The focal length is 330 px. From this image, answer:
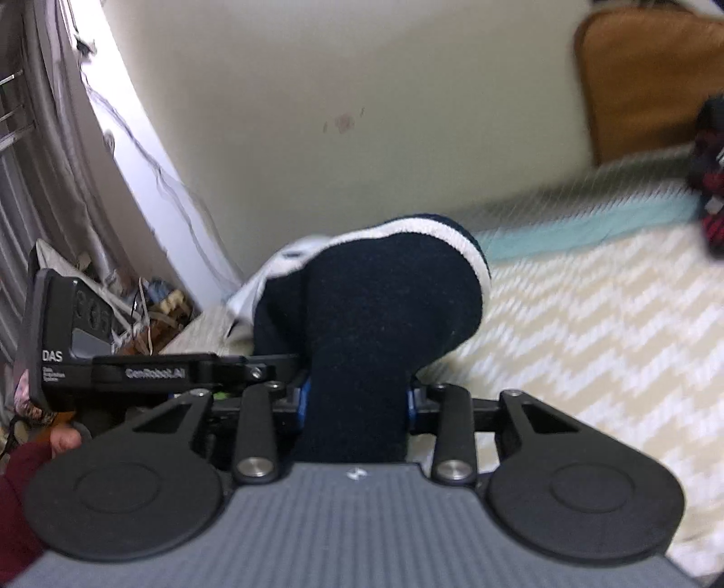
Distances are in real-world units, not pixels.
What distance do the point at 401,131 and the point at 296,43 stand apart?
9.12 inches

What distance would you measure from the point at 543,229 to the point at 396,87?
27.2 centimetres

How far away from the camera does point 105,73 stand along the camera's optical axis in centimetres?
62.2

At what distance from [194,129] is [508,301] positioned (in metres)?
0.75

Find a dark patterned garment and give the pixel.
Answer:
(711, 181)

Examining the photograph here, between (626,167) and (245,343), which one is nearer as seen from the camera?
(626,167)

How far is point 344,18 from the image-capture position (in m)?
0.37

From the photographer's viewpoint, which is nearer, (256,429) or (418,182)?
(256,429)

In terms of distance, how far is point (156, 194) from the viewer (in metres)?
0.77

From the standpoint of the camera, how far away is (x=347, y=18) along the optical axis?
1.211ft

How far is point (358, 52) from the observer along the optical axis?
39.8 centimetres

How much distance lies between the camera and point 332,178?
0.56 m

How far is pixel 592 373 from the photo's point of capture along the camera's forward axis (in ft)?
0.51

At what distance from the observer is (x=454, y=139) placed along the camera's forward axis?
1.348 ft

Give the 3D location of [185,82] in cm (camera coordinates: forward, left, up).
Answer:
(59.4, 38.3, 46.5)

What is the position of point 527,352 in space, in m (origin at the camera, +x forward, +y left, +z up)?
(0.202, -0.117, -0.044)

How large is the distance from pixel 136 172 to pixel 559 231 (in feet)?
3.10
